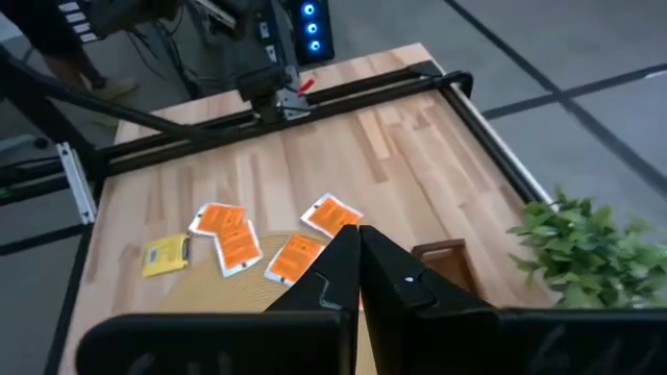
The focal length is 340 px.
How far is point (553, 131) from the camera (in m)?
1.714
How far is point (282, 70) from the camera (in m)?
0.643
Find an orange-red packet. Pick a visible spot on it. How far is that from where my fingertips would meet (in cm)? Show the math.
Where the fingertips would meet: at (364, 242), depth ≈ 10.9 cm
Orange-red packet: at (299, 251), depth ≈ 52.6 cm
Ahead = object depth - fingertip depth = 52.6 - 10.9 = 41.7 cm
Right of the fingertips ≈ -6.0 cm
Down from the fingertips ≈ 8.5 cm
Total distance = √(ahead² + right² + down²) = √(41.7² + (-6.0)² + 8.5²) = 43.0 cm
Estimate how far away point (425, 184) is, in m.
0.580
